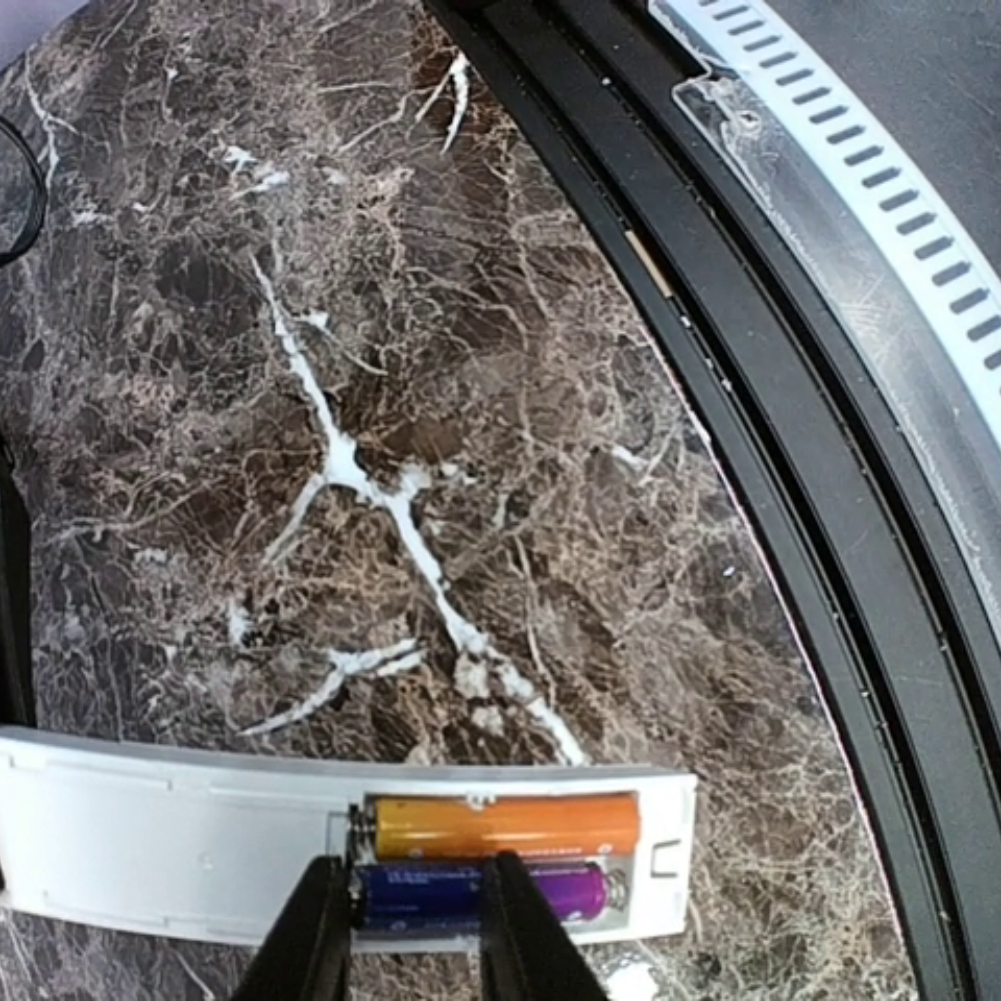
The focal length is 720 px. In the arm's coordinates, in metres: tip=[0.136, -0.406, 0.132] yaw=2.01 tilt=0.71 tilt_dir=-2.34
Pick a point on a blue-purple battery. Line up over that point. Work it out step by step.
Blue-purple battery: at (401, 895)
Where the gripper would land: (424, 875)
Error right in the image ≈ -0.003 m
Error up in the image ≈ -0.003 m
Image right, in the arm's axes = (cos(yaw), sin(yaw)) = (cos(2.01), sin(2.01)) = (-0.425, 0.905)
Image up, in the arm's axes = (-sin(yaw), cos(yaw)) = (-0.905, -0.425)
Move = error right × image right + error up × image up = -0.003 × (-0.425, 0.905) + (-0.003) × (-0.905, -0.425) = (0.004, -0.001) m
Goal = tip + move = (0.136, -0.406) + (0.004, -0.001) = (0.140, -0.407) m
Distance to move = √(0.004² + (-0.001)²) = 0.004 m
Lined up before the move (within 0.02 m)? 0.004 < 0.02, so yes
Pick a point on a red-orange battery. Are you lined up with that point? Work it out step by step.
Red-orange battery: at (545, 824)
Where the gripper would land: (424, 875)
Error right in the image ≈ 0.017 m
Error up in the image ≈ 0.005 m
Image right, in the arm's axes = (cos(yaw), sin(yaw)) = (cos(2.01), sin(2.01)) = (-0.425, 0.905)
Image up, in the arm's axes = (-sin(yaw), cos(yaw)) = (-0.905, -0.425)
Move = error right × image right + error up × image up = 0.017 × (-0.425, 0.905) + 0.005 × (-0.905, -0.425) = (-0.012, 0.013) m
Goal = tip + move = (0.136, -0.406) + (-0.012, 0.013) = (0.124, -0.393) m
Distance to move = √((-0.012)² + 0.013²) = 0.018 m
Lined up (within 0.02 m)? 0.018 < 0.02, so yes
